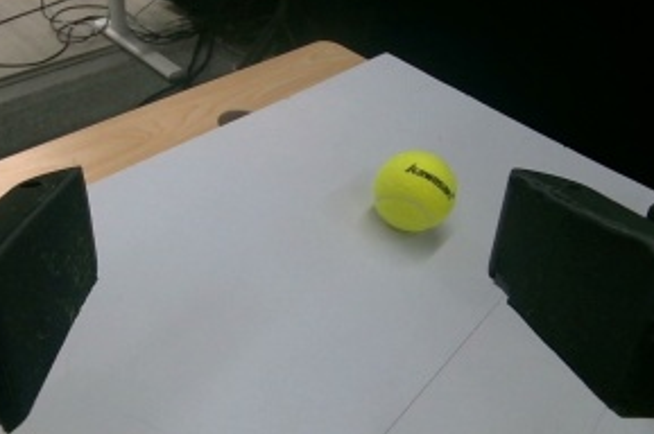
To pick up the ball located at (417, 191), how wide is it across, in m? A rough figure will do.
0.06 m
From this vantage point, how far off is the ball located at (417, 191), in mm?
379 mm
